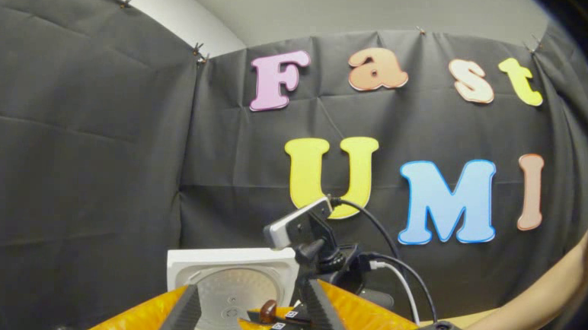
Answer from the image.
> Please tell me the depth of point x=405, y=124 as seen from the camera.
Around 84.3 centimetres.
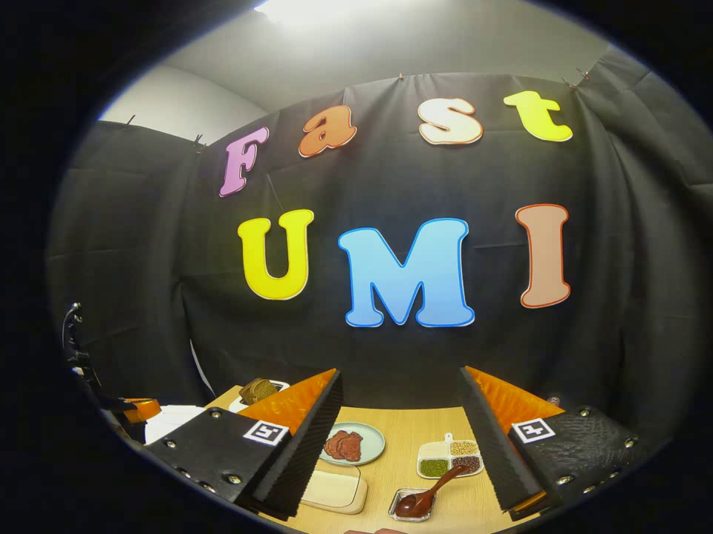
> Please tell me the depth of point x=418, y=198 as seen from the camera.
Around 54.9 centimetres.
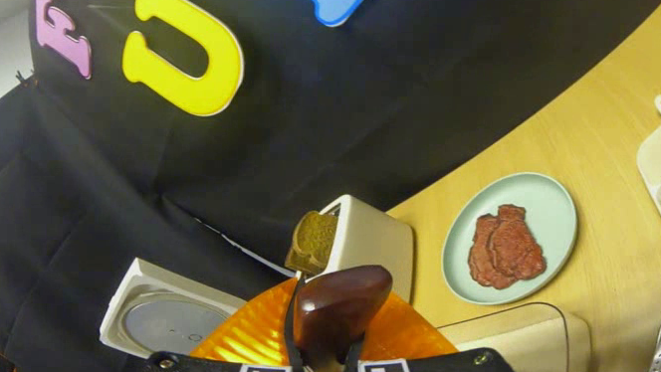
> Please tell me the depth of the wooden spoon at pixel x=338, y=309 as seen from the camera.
Around 8.9 centimetres.
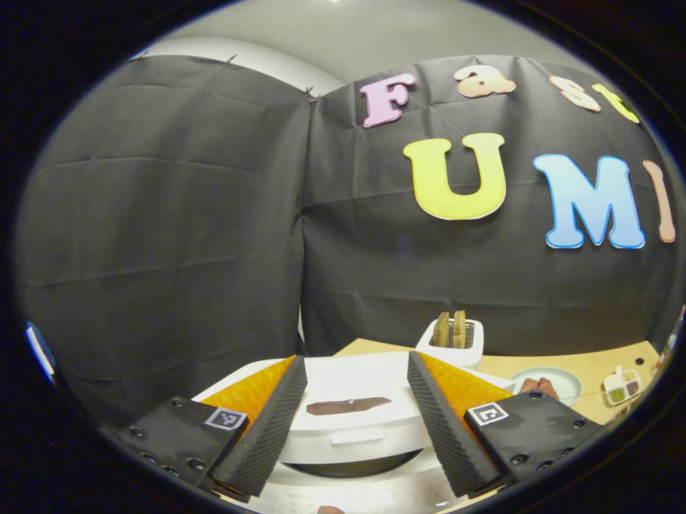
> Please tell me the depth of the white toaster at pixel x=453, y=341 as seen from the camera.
Around 39.5 centimetres.
